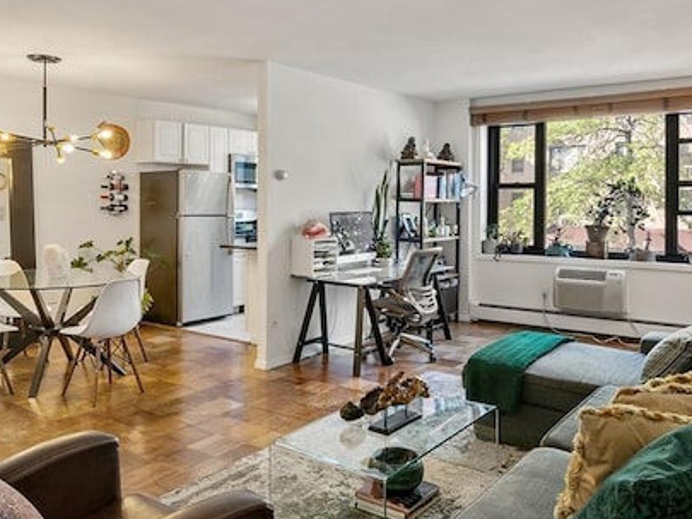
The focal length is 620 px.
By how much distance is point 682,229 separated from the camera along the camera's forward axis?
229 inches

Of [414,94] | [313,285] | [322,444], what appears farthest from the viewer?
[414,94]

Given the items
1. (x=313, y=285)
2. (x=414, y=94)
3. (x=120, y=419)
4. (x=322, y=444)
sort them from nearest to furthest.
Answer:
(x=322, y=444) < (x=120, y=419) < (x=313, y=285) < (x=414, y=94)

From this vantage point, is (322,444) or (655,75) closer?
(322,444)

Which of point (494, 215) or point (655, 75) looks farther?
point (494, 215)

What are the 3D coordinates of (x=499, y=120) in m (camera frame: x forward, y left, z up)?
(6.41, -1.59, 1.45)

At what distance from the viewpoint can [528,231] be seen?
663 centimetres

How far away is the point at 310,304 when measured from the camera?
17.1 feet

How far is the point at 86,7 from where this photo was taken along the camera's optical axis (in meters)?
3.41

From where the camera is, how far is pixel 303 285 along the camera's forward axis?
5.30 metres

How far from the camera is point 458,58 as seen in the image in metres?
4.75

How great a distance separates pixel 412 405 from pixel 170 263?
4.19 meters

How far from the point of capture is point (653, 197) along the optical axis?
234 inches

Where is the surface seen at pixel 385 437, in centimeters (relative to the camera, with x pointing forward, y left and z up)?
(264, -16, -75)

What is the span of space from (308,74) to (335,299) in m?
2.02

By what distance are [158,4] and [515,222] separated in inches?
178

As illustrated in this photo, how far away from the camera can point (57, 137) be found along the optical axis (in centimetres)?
580

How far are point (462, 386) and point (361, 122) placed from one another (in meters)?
3.18

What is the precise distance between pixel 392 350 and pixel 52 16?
3487mm

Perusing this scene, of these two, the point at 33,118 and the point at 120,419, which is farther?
the point at 33,118

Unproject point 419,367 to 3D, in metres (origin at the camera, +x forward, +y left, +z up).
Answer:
(5.01, -0.58, -0.86)

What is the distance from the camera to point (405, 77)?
5484mm

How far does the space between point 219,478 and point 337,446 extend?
2.46 feet
